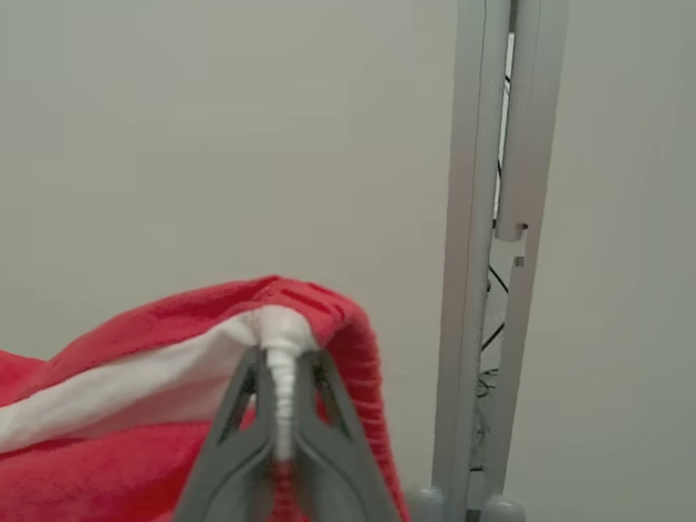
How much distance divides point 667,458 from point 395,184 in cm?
28.6

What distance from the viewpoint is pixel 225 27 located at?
409 mm

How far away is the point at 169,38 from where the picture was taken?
16.58 inches

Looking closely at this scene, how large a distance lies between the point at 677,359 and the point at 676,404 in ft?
0.12

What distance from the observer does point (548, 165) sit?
1.267 feet

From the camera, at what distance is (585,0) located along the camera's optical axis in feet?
1.17

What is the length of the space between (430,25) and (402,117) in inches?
2.33

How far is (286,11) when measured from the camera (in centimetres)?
39.6

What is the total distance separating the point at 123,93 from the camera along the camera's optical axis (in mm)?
445

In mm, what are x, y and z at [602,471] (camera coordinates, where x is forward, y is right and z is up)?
(436, 197, -165)

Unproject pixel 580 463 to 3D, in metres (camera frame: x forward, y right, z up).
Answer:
(0.440, 0.182, -0.160)

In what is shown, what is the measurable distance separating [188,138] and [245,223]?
0.272ft

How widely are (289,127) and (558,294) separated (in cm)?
23.1

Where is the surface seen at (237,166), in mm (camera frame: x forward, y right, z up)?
(440, -90, 77)

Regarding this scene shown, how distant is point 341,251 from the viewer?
438 millimetres

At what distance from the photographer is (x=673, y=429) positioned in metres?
0.41

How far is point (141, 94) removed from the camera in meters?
0.44

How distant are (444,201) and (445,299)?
0.08 metres
